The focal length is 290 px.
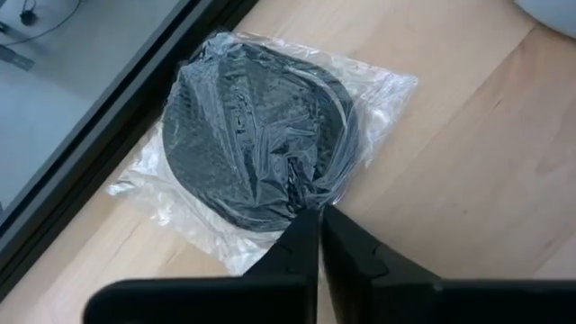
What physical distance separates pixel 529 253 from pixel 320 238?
0.184ft

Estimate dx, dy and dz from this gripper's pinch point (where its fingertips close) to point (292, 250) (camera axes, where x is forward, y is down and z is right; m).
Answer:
(-0.039, 0.002, -0.010)

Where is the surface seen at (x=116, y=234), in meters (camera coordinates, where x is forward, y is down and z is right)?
(0.129, 0.031, -0.077)

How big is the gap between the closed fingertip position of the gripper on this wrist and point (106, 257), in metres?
0.096

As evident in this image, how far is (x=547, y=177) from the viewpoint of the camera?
0.077 meters

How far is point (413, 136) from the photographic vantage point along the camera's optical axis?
0.093 m

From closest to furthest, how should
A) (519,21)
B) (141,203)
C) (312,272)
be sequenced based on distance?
(312,272)
(519,21)
(141,203)

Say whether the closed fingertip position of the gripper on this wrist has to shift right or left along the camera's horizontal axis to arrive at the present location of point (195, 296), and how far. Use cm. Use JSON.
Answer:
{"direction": "left", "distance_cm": 2.2}

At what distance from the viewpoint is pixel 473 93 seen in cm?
8.8

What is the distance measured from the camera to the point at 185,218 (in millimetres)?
119

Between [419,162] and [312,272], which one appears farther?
[419,162]

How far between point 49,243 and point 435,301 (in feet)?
0.574

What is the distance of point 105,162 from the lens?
0.137m

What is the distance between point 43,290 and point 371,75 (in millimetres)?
178

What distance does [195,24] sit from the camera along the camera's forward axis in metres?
0.128

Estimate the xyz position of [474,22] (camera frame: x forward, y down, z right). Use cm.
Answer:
(9.1, -4.5, 5.8)

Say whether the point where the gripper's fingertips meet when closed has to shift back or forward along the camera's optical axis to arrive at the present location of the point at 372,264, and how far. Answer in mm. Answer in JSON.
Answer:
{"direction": "back", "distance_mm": 45}

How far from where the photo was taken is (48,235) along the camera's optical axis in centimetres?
14.1

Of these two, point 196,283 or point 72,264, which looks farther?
point 72,264

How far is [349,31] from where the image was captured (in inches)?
4.18

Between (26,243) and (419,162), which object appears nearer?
(419,162)

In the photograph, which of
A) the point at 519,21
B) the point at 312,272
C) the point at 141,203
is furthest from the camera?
the point at 141,203

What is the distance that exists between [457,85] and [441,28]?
21 millimetres

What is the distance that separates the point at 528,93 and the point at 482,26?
2.5cm

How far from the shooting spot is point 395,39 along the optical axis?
0.099 meters

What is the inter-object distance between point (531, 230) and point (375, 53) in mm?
71

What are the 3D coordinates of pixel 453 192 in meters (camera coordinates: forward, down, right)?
(0.085, 0.008, 0.048)
